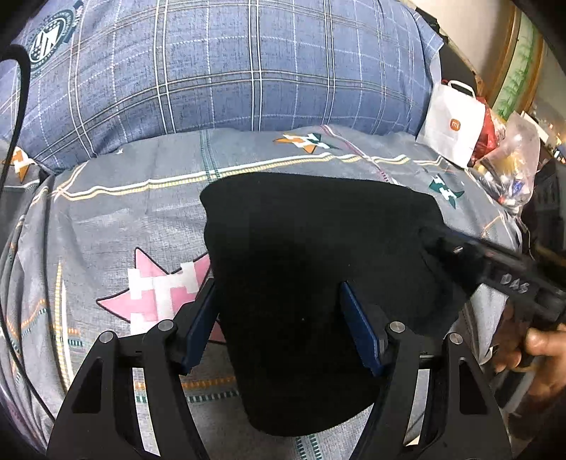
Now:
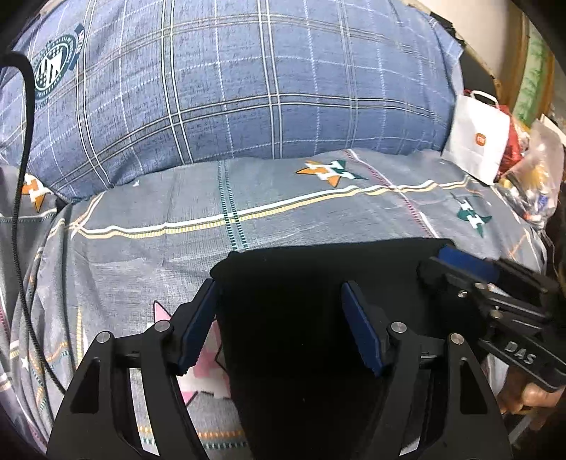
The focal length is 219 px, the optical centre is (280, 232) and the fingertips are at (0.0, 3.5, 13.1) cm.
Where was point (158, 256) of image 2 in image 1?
[141, 207]
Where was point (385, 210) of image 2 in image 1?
[358, 174]
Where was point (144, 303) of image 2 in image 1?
[125, 250]
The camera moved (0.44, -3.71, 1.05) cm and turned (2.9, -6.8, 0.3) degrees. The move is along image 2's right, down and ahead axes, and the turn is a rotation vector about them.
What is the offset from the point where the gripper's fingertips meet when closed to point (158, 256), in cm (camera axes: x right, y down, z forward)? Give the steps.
Same point in image 1: (141, 207)
Lens distortion: too large to triangulate
Estimated depth ≈ 18.8 cm
Right of the camera ≈ -11.8 cm
Down from the camera ≈ 2.3 cm
Offset = (right, down, depth) − fingertips = (-11.8, 2.3, 18.8) − (0.0, 3.5, 13.1) = (-11.8, -1.2, 5.7) cm
Is that point where the fingertips would close? no
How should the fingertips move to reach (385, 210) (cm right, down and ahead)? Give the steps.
Same point in image 1: (358, 174)
Lens distortion: too large to triangulate
Estimated depth ≈ 25.6 cm
Right of the camera ≈ 13.5 cm
Down from the camera ≈ -2.8 cm
Offset = (right, down, depth) − fingertips = (13.5, -2.8, 25.6) − (0.0, 3.5, 13.1) = (13.5, -6.3, 12.5) cm
Is that point where the fingertips would close? no
